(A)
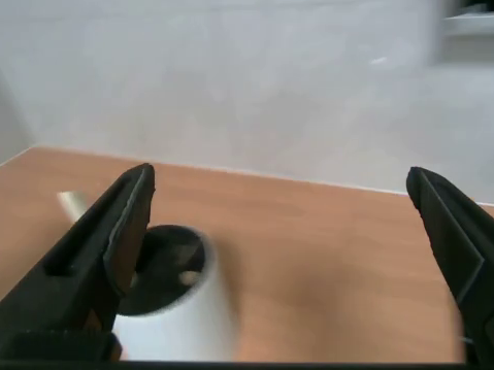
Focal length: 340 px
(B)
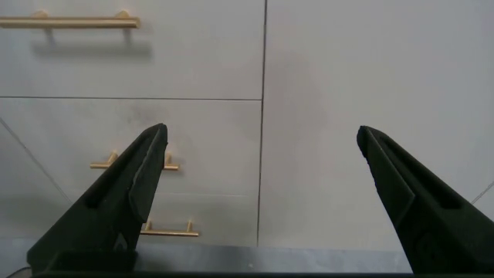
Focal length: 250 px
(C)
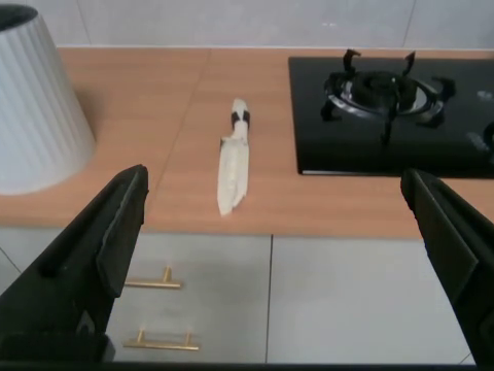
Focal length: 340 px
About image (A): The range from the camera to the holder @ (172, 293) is 15.9 in.
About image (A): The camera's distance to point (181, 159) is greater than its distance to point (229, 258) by 9.7 in.
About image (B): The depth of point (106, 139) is 15.4 in.
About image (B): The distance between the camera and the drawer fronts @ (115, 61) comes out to 11.9 in.
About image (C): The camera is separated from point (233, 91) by 26.3 in.
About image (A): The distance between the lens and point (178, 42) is 30.1 in.
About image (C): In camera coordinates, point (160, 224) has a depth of 16.3 in.
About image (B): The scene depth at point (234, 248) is 28.0 in.
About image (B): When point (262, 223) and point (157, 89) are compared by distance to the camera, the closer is point (157, 89).
